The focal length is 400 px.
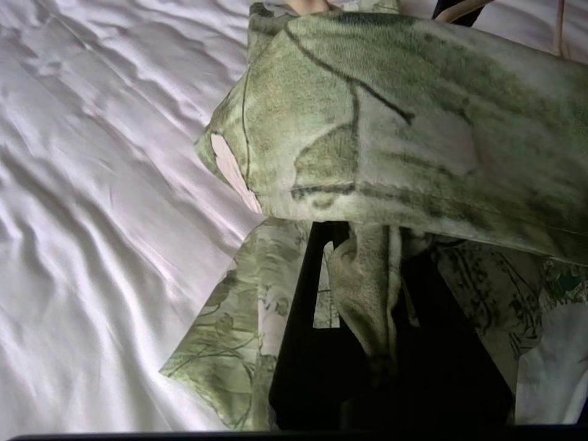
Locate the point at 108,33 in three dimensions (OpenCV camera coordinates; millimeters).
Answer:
(-200, -200, 438)

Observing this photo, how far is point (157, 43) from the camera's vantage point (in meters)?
0.436

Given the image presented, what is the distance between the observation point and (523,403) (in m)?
0.349

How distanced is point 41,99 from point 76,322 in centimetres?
22.4

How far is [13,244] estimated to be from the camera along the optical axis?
0.362 meters

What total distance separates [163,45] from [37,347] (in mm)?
319

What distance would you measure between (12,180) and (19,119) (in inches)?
2.60

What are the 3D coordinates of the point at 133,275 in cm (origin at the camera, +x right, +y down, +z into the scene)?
(-13.8, 4.7, 34.6)

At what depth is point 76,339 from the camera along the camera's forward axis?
13.49 inches

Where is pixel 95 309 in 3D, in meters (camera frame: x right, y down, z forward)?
(-0.173, 0.077, 0.352)

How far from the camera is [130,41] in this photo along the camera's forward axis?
435 millimetres

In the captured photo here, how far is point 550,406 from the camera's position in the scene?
340 mm

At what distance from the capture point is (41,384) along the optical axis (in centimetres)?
32.8

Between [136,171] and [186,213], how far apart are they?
65 mm

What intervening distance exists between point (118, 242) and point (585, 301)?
0.446m

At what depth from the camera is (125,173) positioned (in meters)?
0.382

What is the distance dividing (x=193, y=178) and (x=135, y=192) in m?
0.054

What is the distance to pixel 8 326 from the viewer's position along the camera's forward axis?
34.6 centimetres
